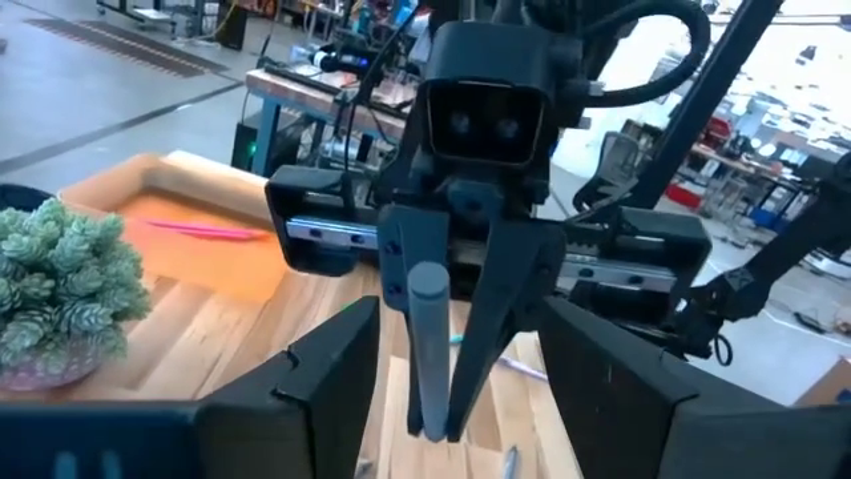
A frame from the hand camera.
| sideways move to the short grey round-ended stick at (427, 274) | left: 1.0 cm |
